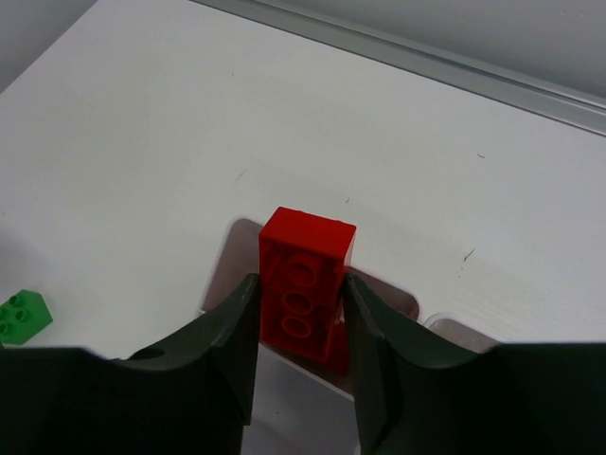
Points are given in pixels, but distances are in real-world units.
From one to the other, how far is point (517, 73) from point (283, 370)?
0.35 m

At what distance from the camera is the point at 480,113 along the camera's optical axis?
13.23 inches

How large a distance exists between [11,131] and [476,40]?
1.683 ft

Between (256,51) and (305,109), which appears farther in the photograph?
(256,51)

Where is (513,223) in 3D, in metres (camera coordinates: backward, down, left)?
(-0.291, -0.007, -0.160)

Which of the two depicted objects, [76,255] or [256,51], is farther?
[256,51]

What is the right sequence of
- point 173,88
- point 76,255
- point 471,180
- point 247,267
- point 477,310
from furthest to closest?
point 173,88 > point 76,255 > point 471,180 > point 477,310 > point 247,267

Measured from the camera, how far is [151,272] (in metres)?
0.32

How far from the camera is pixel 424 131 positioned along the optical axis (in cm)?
33.7

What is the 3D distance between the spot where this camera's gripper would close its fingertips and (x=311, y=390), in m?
0.14

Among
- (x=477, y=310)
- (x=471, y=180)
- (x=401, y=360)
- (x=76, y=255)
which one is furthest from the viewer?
(x=76, y=255)

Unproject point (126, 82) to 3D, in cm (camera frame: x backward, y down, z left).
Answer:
(-41.9, -16.9, 20.8)

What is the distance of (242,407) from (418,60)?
0.38 metres

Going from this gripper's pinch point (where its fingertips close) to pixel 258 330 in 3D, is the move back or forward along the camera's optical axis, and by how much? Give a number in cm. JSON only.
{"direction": "back", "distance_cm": 1.9}

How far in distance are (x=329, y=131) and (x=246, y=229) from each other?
0.20m

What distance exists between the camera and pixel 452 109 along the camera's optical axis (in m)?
0.34

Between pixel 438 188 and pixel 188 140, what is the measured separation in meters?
0.24

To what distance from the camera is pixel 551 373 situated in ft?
0.11

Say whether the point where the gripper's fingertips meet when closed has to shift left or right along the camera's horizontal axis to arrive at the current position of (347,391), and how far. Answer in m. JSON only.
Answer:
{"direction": "right", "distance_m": 0.019}

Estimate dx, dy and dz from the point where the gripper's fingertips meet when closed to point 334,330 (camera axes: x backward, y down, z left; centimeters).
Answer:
(-0.9, 2.0, -1.3)

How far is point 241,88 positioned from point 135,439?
0.39m

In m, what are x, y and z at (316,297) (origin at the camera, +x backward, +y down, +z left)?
(-0.139, 0.024, -0.003)

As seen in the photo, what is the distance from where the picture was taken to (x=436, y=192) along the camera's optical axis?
31.1 centimetres

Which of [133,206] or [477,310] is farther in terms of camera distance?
[133,206]

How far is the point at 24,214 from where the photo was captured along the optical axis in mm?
365

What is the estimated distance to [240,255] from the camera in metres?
0.18

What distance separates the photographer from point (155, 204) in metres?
0.35
